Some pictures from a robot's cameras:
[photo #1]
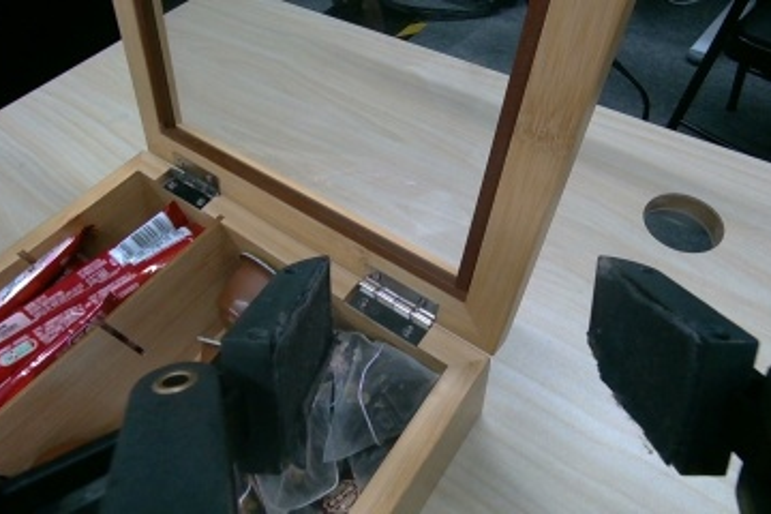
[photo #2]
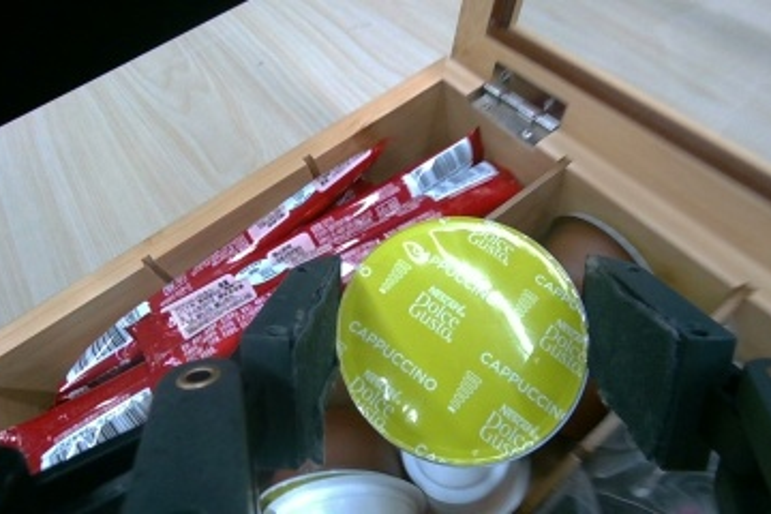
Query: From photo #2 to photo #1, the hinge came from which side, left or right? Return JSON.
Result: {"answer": "right"}
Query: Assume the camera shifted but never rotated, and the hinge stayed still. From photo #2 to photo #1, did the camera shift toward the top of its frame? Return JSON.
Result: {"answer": "yes"}
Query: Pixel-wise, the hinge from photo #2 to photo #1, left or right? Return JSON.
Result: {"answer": "left"}
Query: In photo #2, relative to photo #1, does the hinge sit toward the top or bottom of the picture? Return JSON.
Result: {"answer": "top"}
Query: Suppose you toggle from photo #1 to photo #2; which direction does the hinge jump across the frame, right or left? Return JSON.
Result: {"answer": "right"}
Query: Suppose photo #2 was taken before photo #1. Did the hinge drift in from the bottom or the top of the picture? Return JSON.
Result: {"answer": "the top"}
